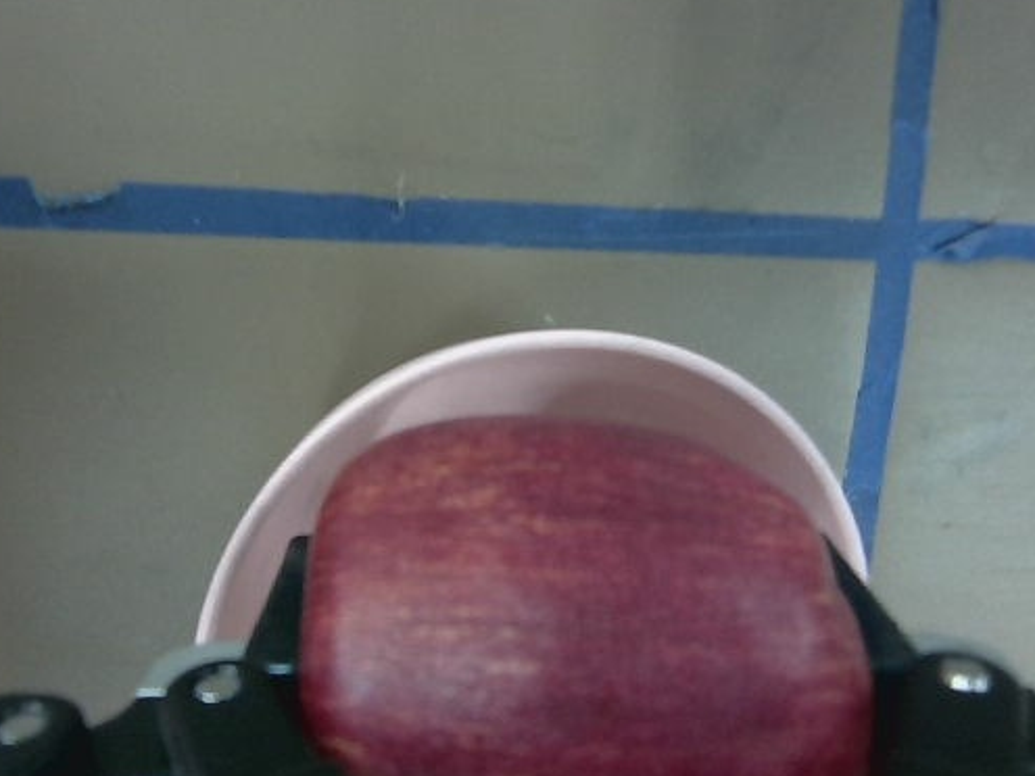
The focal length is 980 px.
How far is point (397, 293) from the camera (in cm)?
20.7
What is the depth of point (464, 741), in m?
0.108
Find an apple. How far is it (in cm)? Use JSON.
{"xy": [583, 639], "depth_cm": 11.2}
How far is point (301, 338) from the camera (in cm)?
20.5
